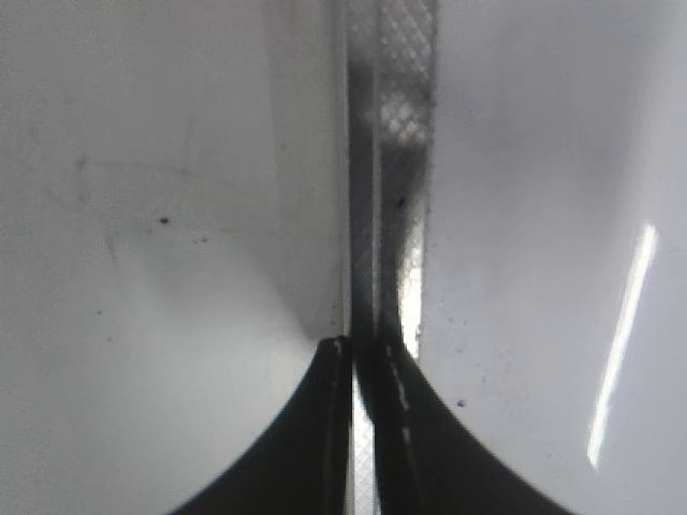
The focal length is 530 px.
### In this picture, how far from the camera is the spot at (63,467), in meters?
Approx. 0.132 m

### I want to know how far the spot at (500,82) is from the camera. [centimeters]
Approx. 9.8 cm

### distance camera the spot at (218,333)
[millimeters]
Approx. 119 mm

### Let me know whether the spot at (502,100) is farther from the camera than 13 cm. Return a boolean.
False

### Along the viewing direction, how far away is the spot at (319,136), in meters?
Approx. 0.101 m

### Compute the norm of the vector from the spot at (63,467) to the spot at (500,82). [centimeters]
Approx. 13.5 cm

